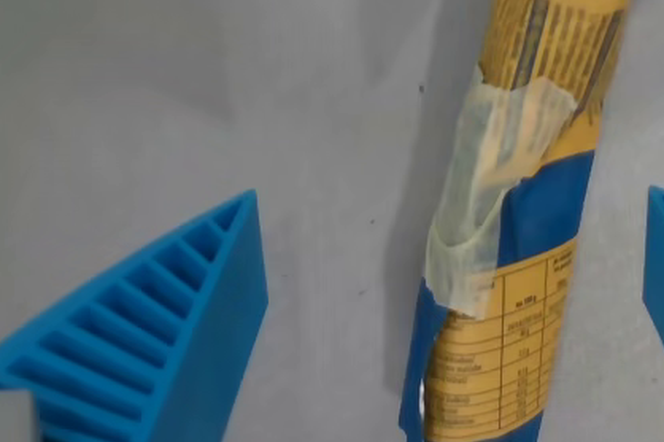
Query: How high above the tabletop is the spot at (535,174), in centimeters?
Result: Approx. 2.4cm
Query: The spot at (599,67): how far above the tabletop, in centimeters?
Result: Approx. 2.8cm
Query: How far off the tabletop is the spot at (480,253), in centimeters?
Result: Approx. 3.2cm
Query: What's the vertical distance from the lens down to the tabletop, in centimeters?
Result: Approx. 23.2cm
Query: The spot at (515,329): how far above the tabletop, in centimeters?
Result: Approx. 2.7cm
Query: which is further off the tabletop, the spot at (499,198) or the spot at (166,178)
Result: The spot at (499,198)
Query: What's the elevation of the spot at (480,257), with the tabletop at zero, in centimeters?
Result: Approx. 3.2cm
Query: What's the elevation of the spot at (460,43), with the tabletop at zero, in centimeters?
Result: Approx. 0.0cm
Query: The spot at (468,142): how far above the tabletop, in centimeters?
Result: Approx. 2.8cm
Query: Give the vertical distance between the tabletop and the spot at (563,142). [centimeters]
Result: Approx. 2.0cm
